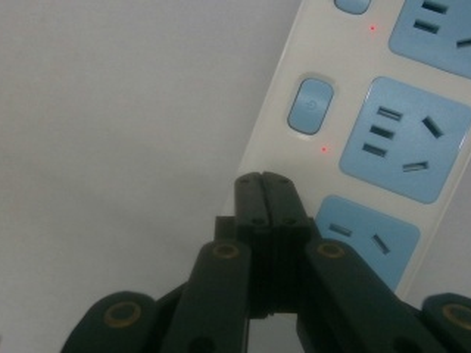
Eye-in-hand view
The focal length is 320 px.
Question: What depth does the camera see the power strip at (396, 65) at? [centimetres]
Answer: Close to 10 cm.

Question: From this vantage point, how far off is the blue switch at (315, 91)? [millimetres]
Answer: The camera is 108 mm from the blue switch at (315, 91).

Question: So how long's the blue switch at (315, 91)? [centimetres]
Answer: It's about 2 cm long.

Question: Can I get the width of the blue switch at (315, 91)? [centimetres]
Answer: I'd say 1 cm.

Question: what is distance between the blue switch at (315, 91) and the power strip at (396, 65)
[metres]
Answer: 0.03 m

